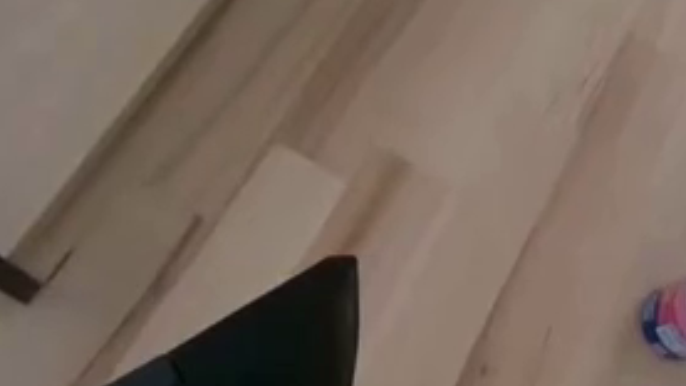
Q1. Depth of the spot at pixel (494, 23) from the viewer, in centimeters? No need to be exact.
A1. 44 cm

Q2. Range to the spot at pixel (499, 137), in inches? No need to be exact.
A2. 17 in

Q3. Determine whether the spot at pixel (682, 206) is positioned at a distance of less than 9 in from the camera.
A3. No

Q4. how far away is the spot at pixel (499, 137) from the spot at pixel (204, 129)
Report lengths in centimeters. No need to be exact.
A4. 15 cm

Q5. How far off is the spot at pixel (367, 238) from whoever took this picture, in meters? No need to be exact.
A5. 0.40 m

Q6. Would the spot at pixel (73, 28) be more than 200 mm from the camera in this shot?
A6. Yes

